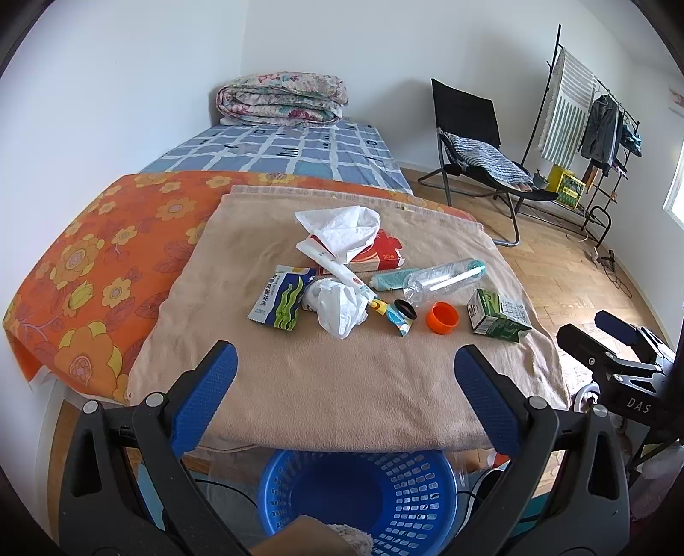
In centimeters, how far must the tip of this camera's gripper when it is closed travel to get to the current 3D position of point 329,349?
19.6

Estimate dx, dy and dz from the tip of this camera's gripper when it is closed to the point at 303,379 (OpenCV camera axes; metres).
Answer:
(-0.045, 0.090, 0.151)

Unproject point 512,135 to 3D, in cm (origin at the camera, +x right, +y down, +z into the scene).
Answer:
(141.0, -111.7, 164.3)

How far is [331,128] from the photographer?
4.518ft

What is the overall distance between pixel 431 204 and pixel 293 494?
2.702ft

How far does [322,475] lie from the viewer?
0.401 meters

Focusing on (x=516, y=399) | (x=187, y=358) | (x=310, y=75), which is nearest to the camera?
(x=516, y=399)

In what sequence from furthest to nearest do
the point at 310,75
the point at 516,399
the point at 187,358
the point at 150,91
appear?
the point at 310,75, the point at 150,91, the point at 187,358, the point at 516,399

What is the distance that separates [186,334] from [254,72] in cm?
190.2

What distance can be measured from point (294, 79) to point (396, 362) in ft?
4.671

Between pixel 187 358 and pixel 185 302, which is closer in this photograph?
pixel 187 358

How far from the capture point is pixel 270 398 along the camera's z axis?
0.258m

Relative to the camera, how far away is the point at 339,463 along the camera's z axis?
16.63 inches

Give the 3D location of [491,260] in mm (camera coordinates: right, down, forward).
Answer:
(343, -22, 537)

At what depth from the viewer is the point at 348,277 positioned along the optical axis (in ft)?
1.191

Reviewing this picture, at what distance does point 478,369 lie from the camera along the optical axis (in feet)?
0.282

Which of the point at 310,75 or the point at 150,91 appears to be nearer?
the point at 150,91

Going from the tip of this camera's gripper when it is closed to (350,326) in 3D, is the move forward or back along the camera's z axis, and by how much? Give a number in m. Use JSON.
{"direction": "forward", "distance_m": 0.168}

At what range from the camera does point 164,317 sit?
0.297 m

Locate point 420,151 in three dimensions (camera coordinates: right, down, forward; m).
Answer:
(0.602, -0.917, 1.832)

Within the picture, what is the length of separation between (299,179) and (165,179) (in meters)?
0.411

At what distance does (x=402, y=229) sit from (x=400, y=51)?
166.9 centimetres

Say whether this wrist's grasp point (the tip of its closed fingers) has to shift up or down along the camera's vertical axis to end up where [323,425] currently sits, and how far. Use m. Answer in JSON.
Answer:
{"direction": "down", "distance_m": 0.131}

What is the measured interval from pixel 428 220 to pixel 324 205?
0.813ft

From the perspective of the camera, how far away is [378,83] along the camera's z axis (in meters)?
1.509

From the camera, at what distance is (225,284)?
359mm
